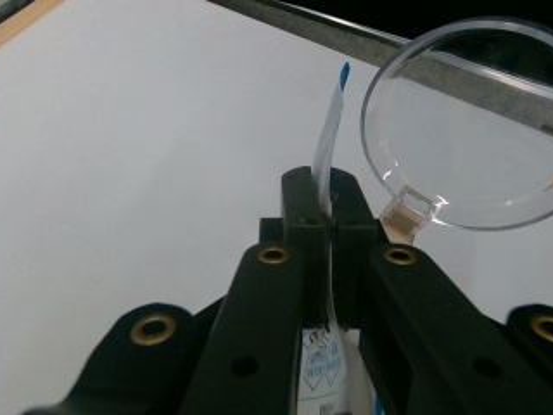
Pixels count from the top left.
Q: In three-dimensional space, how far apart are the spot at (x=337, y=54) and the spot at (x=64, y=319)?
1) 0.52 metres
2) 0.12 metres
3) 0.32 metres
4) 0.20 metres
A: 3
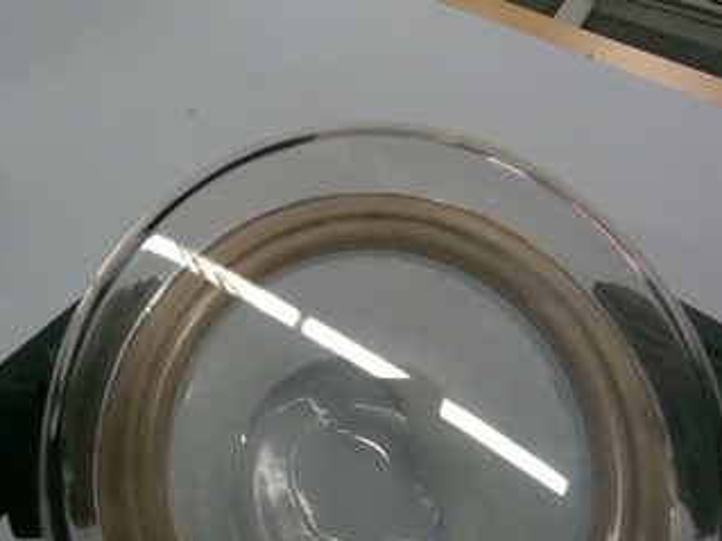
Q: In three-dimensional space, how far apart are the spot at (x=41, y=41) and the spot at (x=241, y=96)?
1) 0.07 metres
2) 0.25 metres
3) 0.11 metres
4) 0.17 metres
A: 3
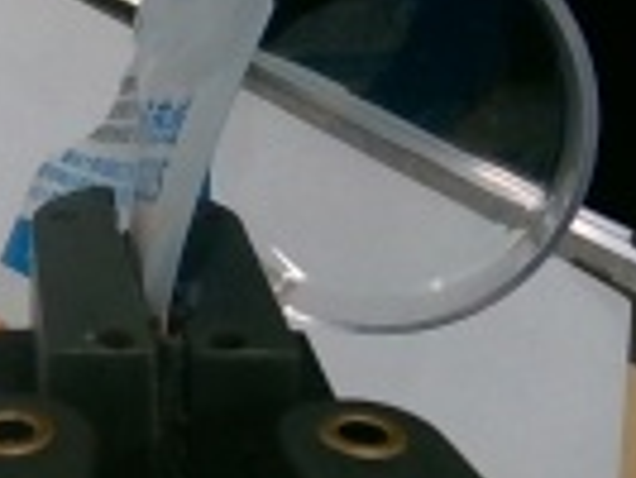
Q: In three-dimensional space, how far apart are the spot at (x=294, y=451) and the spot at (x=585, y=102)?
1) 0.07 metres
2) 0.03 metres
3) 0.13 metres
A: 3
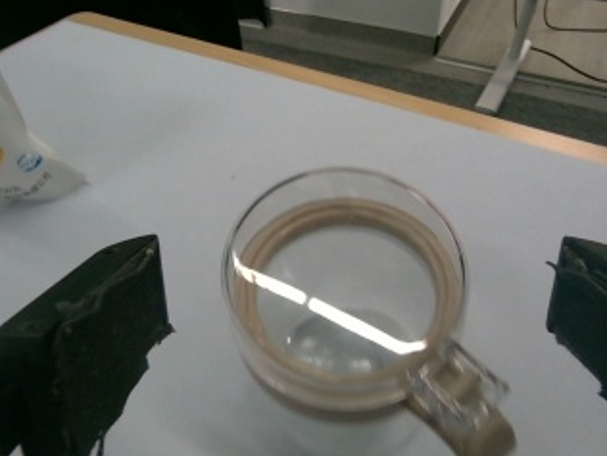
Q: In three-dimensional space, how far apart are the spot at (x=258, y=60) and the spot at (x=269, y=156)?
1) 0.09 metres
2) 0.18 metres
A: 2
